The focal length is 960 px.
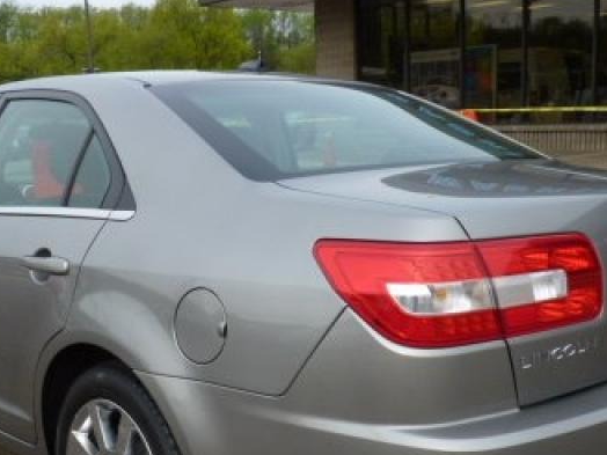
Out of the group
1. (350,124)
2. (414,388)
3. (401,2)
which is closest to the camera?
(414,388)

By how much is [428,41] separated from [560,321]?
62.5 feet

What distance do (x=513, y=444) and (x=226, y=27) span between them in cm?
6530

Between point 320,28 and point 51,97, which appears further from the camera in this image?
point 320,28

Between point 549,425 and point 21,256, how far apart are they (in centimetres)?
177

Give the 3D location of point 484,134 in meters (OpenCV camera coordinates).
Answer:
(0.66, -0.33, 3.55)

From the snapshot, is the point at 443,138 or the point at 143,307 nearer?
the point at 143,307

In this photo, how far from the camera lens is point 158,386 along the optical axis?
249cm

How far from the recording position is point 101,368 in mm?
2753

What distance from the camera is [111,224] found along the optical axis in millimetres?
2825

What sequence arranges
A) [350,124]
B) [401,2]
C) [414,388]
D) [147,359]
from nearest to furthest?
1. [414,388]
2. [147,359]
3. [350,124]
4. [401,2]

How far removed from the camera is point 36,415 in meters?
3.07

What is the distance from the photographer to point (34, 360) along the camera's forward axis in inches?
118

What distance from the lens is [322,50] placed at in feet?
75.7

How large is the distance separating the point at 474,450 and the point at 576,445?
28 centimetres

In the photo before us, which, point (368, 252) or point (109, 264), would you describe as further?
point (109, 264)

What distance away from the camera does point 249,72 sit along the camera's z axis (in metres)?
3.73

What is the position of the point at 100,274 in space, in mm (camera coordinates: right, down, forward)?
(-589, 138, 2750)

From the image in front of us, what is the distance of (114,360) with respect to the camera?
2.74m

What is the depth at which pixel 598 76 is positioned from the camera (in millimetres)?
17959

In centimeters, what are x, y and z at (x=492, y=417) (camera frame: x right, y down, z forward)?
(44, 44, 218)

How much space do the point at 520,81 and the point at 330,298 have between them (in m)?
17.7

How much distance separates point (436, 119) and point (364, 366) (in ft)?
5.27
